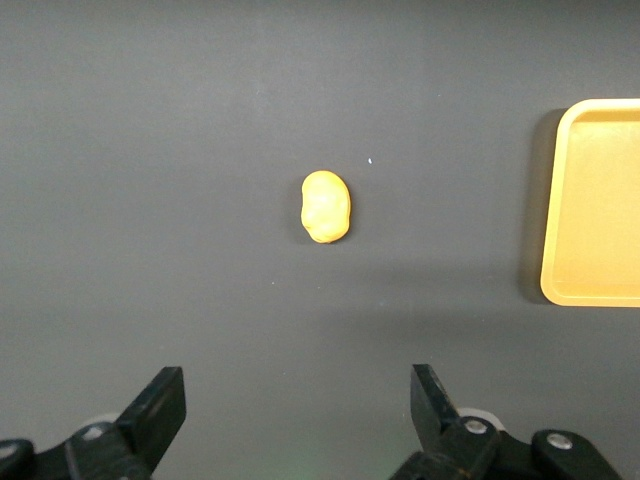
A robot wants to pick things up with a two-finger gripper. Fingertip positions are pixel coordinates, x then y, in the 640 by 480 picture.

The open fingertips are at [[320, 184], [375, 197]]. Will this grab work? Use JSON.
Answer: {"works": false, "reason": "finger_hits_object"}

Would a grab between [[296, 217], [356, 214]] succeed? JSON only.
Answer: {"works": true}

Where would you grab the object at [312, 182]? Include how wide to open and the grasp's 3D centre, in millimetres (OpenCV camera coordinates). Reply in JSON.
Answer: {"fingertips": [[295, 206], [356, 206]], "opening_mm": 82, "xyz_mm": [4, -51, 521]}

